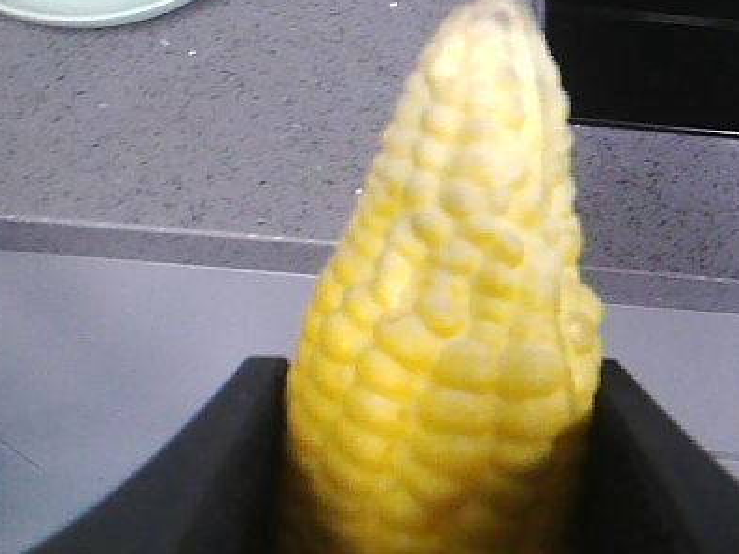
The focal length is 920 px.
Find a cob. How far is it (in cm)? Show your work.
Position in the image: (441, 388)
Edges: (303, 328), (599, 351)
Size in the image = √((599 − 303)² + (351 − 328)²) = 297 px
Real size ≈ 3.4 cm
Distance from the camera = focal length × real size / size in the image = 920 × 3.4 / 297 = 10.5 cm
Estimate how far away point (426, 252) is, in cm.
10.0
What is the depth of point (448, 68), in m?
0.107
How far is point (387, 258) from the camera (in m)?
0.102
